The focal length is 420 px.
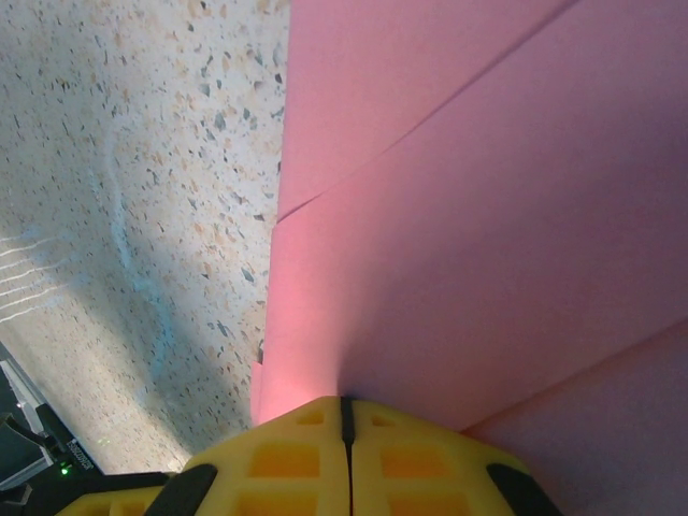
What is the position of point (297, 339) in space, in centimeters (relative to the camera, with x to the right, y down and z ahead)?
(-1.1, 1.8, 9.6)

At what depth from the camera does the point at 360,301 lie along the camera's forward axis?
80 mm

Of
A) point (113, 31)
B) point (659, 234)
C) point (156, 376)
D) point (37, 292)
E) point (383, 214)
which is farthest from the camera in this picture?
point (37, 292)

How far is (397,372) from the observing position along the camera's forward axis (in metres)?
0.080

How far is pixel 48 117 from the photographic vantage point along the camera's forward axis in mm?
147

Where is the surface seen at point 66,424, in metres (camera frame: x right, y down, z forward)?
(-0.274, 0.158, 0.408)

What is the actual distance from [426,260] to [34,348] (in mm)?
418

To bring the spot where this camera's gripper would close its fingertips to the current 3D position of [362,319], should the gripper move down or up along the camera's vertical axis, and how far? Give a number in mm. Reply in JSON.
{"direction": "up", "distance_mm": 24}

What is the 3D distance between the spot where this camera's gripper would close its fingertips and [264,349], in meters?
0.029

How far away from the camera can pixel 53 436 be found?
0.414 metres

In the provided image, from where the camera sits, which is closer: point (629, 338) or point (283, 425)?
point (629, 338)

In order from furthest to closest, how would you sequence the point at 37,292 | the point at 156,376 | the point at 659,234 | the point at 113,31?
1. the point at 37,292
2. the point at 156,376
3. the point at 113,31
4. the point at 659,234

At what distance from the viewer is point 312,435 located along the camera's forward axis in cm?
7.1

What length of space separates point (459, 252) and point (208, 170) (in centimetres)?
6.2

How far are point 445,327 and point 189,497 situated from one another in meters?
0.045

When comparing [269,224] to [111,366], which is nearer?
[269,224]

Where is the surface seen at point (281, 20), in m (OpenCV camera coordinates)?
(-0.010, -0.039, 0.067)

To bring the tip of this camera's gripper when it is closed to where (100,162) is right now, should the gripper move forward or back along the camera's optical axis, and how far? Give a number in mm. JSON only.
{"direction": "forward", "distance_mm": 40}

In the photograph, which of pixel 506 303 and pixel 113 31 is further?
pixel 113 31

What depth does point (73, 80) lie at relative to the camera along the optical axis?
0.407ft

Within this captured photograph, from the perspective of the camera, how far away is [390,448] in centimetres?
6.9

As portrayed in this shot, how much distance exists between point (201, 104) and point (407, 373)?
69 mm

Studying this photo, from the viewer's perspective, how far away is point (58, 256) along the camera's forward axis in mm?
205

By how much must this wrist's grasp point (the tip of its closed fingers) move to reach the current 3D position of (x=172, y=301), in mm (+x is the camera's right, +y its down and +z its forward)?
(-57, -22, 42)

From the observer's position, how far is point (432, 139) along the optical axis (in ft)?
0.192

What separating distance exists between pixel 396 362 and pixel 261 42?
0.062 meters

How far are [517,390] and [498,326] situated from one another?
0.011 metres
